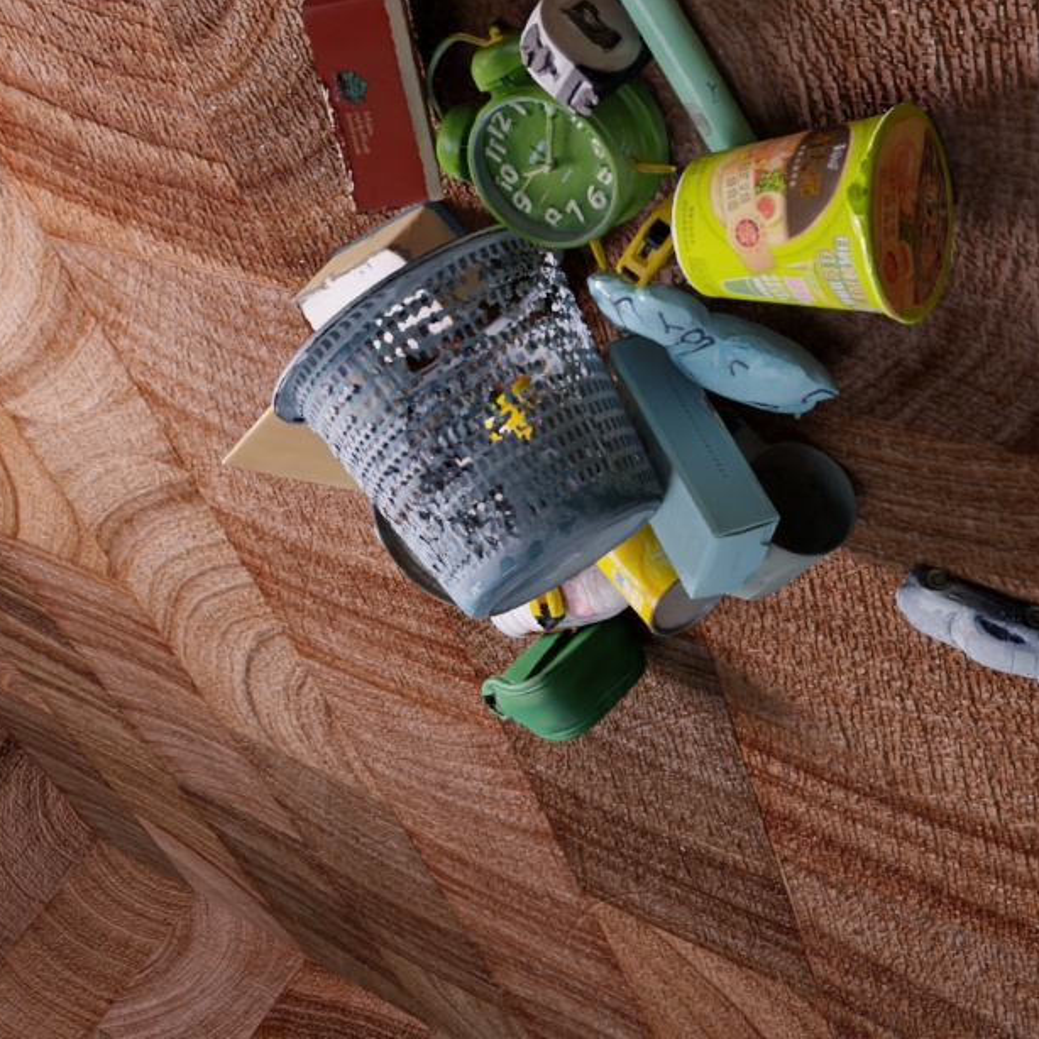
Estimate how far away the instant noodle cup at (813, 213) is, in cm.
82.8
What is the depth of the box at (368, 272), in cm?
116.6
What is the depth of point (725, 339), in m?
0.970
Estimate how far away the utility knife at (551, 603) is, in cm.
127.6
